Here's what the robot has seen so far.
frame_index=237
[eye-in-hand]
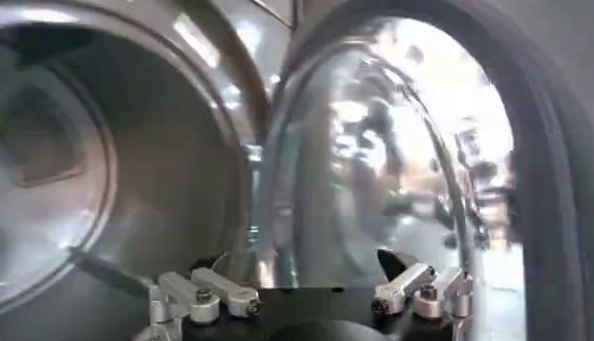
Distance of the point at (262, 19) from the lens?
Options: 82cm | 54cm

54cm

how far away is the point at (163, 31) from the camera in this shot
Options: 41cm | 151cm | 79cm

41cm

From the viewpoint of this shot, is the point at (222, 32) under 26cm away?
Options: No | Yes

No

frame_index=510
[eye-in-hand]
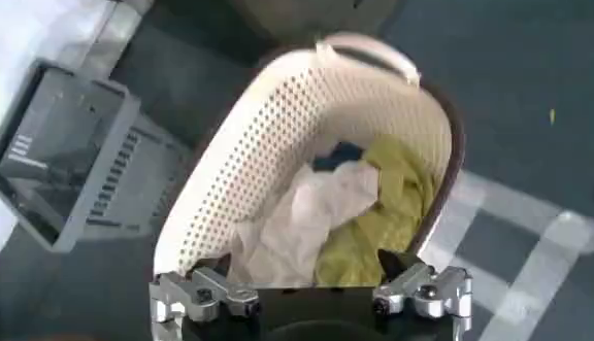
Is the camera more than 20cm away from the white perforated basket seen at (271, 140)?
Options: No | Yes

Yes

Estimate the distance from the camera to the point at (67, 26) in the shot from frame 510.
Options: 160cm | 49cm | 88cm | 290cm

88cm

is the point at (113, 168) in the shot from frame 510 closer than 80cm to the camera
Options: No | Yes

Yes

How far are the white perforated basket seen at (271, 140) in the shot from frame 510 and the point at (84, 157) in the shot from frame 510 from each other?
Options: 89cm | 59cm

59cm

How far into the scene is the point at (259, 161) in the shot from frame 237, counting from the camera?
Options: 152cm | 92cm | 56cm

56cm

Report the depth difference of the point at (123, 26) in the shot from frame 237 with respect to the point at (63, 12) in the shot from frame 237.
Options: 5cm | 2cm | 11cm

5cm

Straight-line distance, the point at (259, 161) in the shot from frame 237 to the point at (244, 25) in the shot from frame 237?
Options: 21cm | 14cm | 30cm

21cm

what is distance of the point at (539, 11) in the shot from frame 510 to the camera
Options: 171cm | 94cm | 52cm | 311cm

52cm

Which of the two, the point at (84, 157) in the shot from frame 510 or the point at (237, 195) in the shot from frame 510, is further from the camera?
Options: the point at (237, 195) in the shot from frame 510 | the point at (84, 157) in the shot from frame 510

the point at (84, 157) in the shot from frame 510

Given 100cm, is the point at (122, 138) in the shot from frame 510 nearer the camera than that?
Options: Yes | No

Yes

